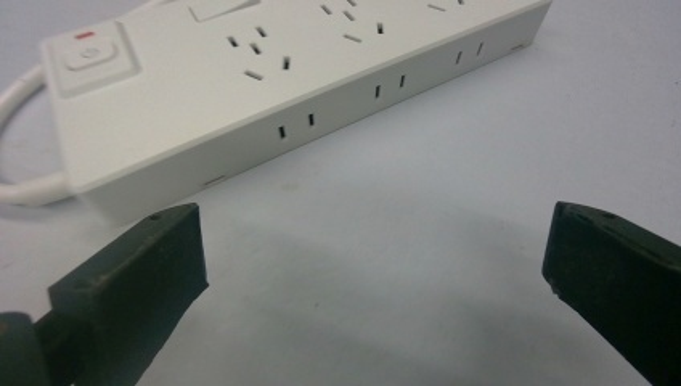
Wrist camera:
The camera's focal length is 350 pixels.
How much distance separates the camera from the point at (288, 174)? around 14.0 centimetres
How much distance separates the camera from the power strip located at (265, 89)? around 13.1 centimetres
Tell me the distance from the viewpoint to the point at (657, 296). around 6.3 centimetres
